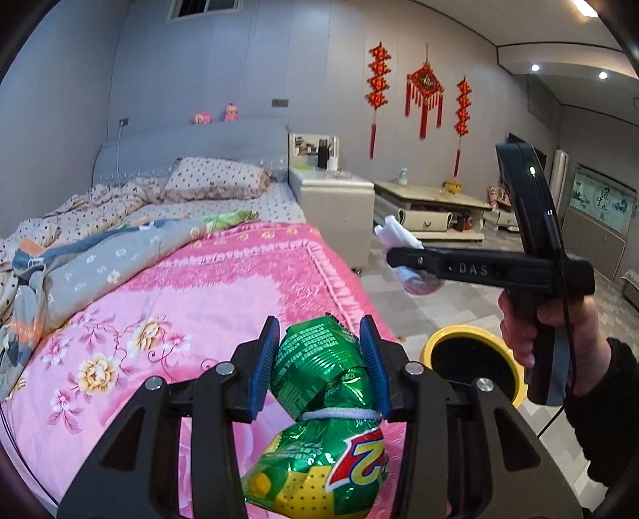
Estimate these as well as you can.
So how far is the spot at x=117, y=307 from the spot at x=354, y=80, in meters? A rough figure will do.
2.7 m
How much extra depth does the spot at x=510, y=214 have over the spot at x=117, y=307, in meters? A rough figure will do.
2.5 m
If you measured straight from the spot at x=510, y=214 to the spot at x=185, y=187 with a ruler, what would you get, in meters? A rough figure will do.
4.1 m
